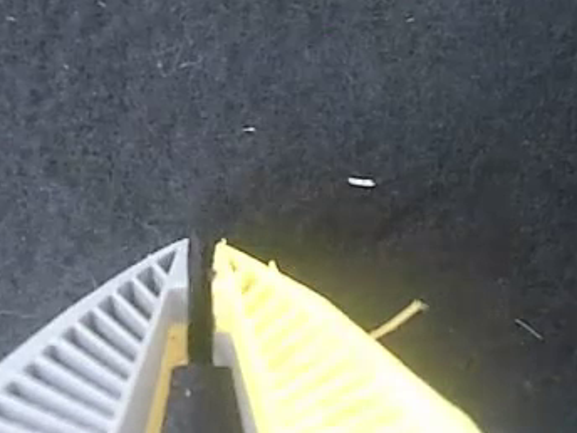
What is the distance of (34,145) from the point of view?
0.130 meters

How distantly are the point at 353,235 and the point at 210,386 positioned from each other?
0.113 ft

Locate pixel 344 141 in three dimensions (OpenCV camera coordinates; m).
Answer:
(0.009, -0.012, 0.127)

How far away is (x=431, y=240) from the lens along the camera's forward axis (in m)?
0.128

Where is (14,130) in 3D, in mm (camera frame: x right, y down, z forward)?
(-47, -15, 130)

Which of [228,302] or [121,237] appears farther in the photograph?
[121,237]

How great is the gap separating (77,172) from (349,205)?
0.047 m

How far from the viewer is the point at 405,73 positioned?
0.126 meters

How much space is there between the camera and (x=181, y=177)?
129 millimetres

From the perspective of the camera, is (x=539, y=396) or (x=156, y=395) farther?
(x=539, y=396)

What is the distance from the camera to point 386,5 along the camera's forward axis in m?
0.126

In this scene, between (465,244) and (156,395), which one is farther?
(465,244)

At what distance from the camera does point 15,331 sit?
13.2 cm

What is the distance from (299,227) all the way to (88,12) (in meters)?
0.052

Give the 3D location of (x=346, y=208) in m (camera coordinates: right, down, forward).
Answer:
(0.010, -0.001, 0.128)

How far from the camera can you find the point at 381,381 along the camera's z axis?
0.300 feet

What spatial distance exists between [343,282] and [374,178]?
1.8cm

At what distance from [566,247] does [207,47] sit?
68 mm

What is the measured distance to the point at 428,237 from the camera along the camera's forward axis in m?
0.128

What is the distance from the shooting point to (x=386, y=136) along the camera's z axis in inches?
5.00
